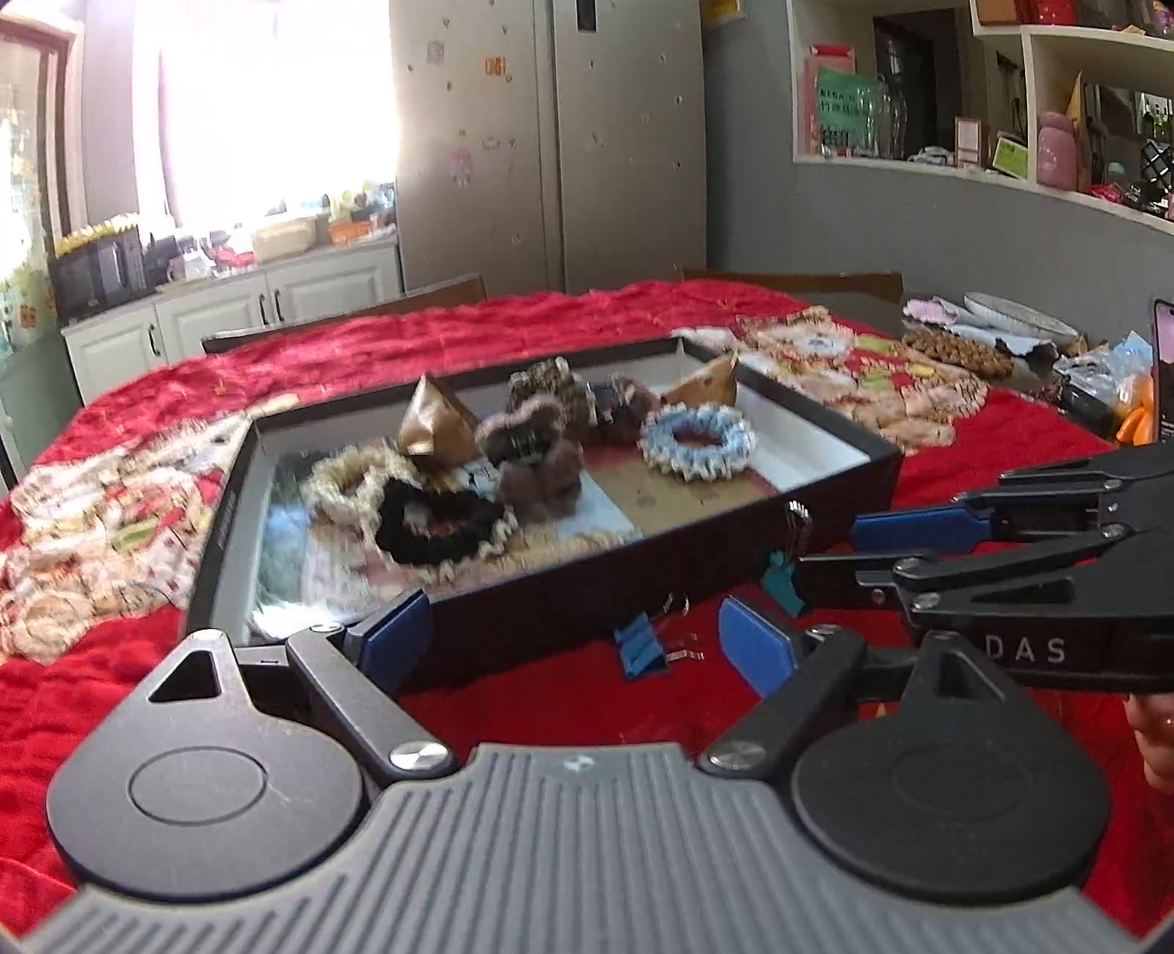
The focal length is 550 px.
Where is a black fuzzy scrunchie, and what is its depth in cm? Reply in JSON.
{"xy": [478, 514], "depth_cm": 23.7}
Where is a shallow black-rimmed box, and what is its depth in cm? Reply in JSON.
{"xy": [585, 588], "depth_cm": 18.4}
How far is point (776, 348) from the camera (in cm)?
49.5
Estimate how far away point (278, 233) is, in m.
1.565
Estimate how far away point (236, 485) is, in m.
0.252
